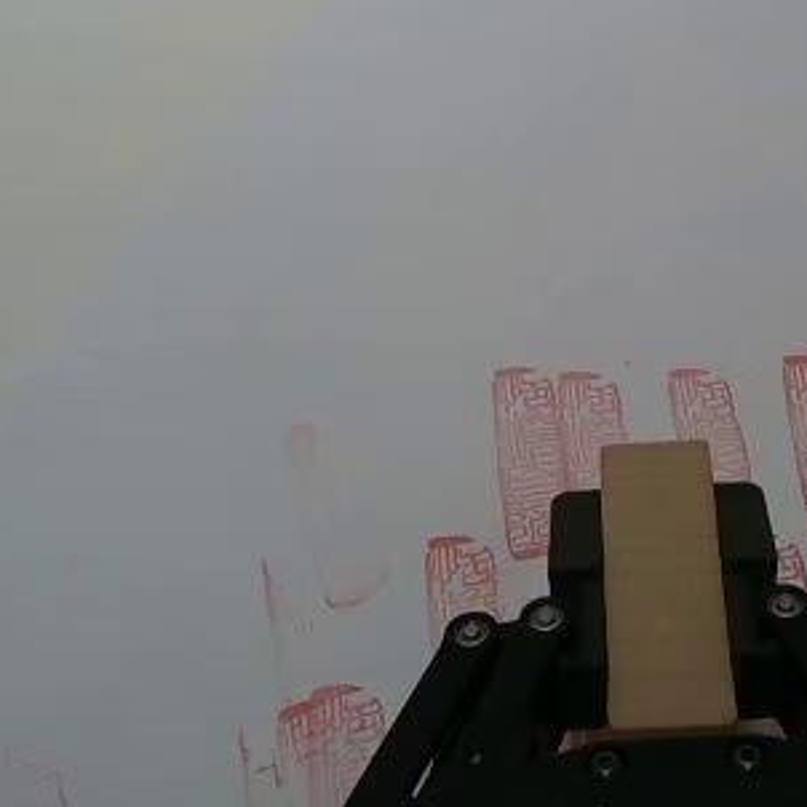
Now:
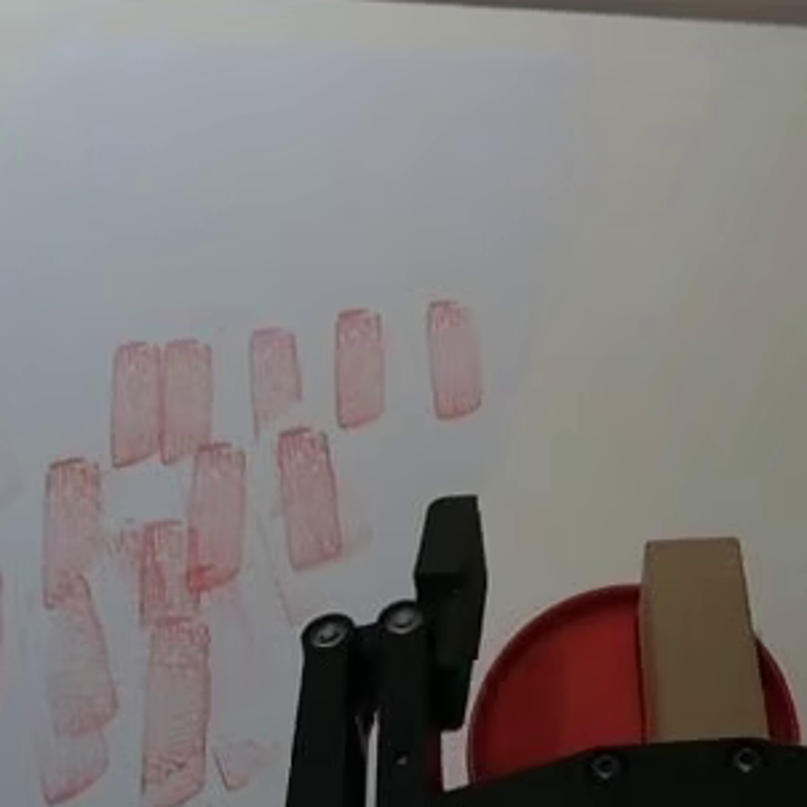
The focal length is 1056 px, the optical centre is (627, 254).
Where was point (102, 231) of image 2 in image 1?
[456, 199]
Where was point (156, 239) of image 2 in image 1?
[526, 218]
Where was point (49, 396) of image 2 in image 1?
[414, 437]
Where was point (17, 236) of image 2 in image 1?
[349, 194]
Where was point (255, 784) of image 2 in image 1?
out of view
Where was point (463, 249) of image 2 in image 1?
out of view
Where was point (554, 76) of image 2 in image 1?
out of view
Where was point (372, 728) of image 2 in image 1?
on the gripper
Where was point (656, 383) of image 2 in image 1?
out of view
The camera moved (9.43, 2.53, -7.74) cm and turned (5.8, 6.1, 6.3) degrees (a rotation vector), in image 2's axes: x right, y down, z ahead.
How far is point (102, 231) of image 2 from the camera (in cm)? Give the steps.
Same point in image 1: (456, 199)
Lens distortion: small
Without the rotation = (456, 199) rotated by (-5.8, -6.1, -6.3) degrees = (339, 332)
Parallax in x = 339 − 102 = 237 px
Pixels from centre = 339 − 627 = -288 px
Depth = (focal length × move right − pixels from centre × move ahead) / parallax = (1056 × 9.43 − (-288) × (-7.74)) / 237 = (9958.08 − 2229.12) / 237 = 7728.96 / 237 = 32.6 cm
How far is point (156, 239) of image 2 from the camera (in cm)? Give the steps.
Same point in image 1: (526, 218)
Lens distortion: small
Without the rotation = (526, 218) rotated by (-5.8, -6.1, -6.3) degrees = (413, 343)
Parallax in x = 413 − 156 = 257 px
Pixels from centre = 413 − 627 = -214 px
Depth = (focal length × move right − pixels from centre × move ahead) / parallax = (1056 × 9.43 − (-214) × (-7.74)) / 257 = (9958.08 − 1656.36) / 257 = 8301.72 / 257 = 32.3 cm
